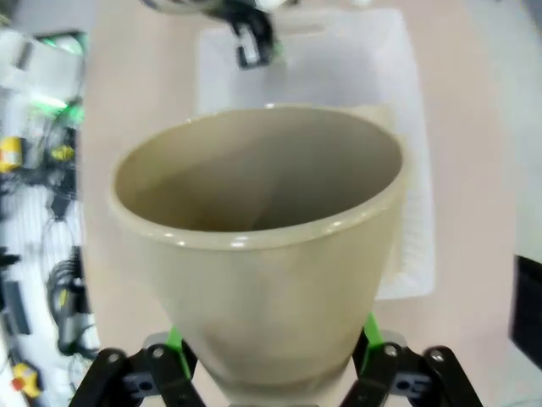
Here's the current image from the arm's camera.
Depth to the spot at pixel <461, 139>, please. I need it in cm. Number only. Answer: 31.3
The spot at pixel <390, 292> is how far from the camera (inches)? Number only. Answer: 13.0
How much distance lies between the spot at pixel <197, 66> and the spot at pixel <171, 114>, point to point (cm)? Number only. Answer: 7.2
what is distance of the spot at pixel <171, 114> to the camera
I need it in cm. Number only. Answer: 36.9
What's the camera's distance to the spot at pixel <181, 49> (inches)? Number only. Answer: 14.5
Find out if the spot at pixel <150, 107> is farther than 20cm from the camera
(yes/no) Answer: Yes
